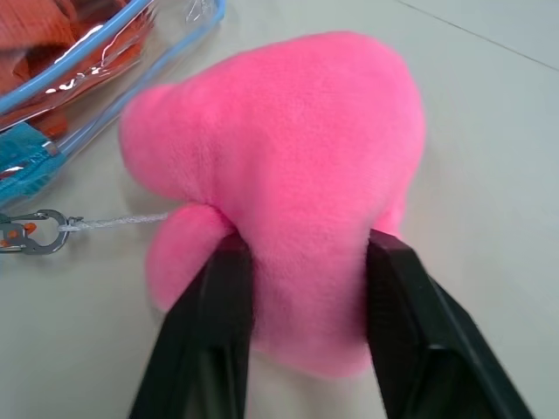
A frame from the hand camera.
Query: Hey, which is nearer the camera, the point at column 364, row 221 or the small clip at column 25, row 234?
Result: The nearer one is the point at column 364, row 221.
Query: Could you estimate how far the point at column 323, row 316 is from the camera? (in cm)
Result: Close to 8.0 cm.
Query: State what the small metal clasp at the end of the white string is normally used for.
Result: Fastening or attaching things
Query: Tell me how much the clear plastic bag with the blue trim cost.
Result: The photo doesn't show what the bag cost, so I can't tell.
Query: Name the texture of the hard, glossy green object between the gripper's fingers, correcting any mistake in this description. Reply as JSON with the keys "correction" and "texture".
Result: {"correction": "The object between the fingers is pink and looks soft, not green, hard and glossy.", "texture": "plush, fuzzy fabric"}
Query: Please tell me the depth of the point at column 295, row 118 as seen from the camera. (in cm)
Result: I'd say 8.2 cm.
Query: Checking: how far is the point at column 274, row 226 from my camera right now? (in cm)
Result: 7.7 cm or so.
